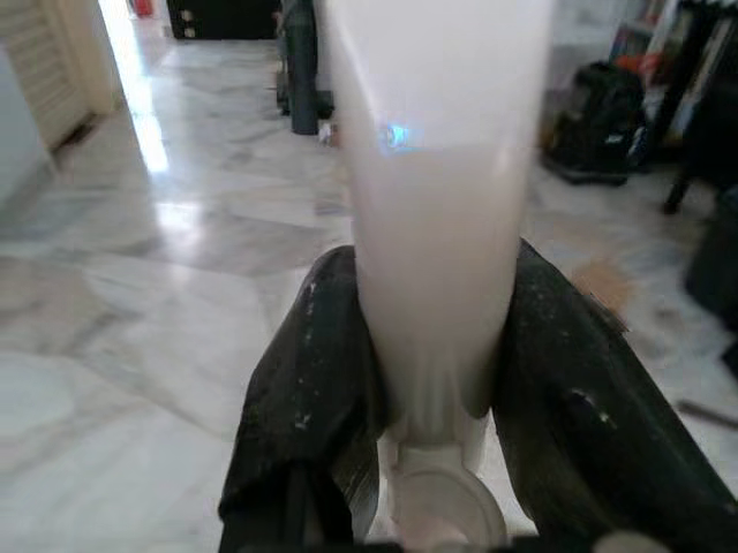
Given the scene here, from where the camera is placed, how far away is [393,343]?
2.53 inches

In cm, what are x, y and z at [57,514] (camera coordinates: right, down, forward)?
(-54.2, 42.2, 81.1)

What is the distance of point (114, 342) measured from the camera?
1.084 m

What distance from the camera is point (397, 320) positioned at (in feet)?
0.204

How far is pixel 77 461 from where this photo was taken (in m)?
0.866

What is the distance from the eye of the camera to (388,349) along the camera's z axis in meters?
0.065

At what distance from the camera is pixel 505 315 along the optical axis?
0.214 feet

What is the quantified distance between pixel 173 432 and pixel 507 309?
98.3 cm

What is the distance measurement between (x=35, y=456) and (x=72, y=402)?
11.3 centimetres

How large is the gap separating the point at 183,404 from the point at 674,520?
100.7 cm

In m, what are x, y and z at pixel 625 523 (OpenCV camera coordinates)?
(0.043, 0.042, 0.078)

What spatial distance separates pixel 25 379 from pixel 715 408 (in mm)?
1444

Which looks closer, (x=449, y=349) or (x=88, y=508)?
(x=449, y=349)

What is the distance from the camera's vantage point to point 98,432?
90.5 cm

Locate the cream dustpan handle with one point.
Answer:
(437, 160)

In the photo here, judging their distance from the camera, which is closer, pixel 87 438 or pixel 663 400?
pixel 663 400

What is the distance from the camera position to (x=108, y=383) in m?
0.990
